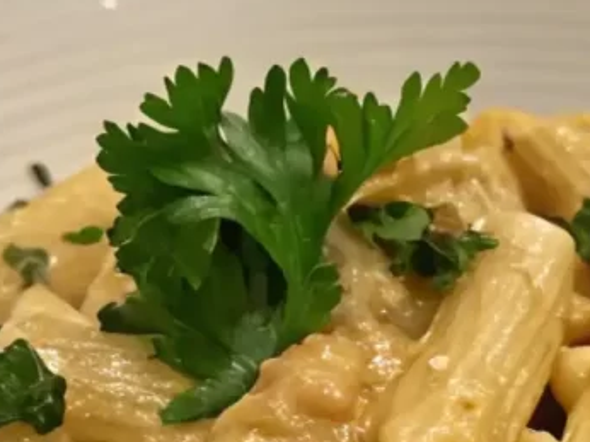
Q: Where along the depth axis is the fresh parsley sprig seen at (248,210), counting from the camera?
A. 671 millimetres
B. 113 millimetres
C. 205 millimetres
D. 371 millimetres
A: C
Q: Where along the depth axis is the surface at (50,250), counting from the camera?
A. 133 millimetres
B. 237 millimetres
A: B
Q: Where along the depth axis is the surface at (582,72), counting from the camera?
A. 64 millimetres
B. 589 millimetres
C. 134 millimetres
D. 281 millimetres
A: D
Q: Where along the depth axis is the surface at (275,4), counting from the camera?
A. 200 millimetres
B. 286 millimetres
A: B
